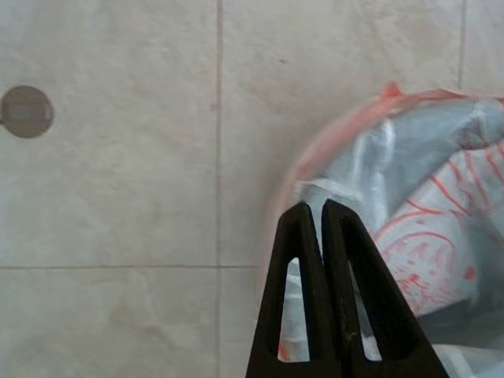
Should a rope on the round floor drain be pulled leftwards to centre it in the frame?
A) no
B) yes
Answer: A)
If the wrist turned the camera away from the round floor drain, would it be turning right or left?
A) left
B) right
Answer: B)
To push the lined bin @ (454, 321) aside, should the gripper travel along the left or right part of the frame?
A) right
B) left
Answer: A)
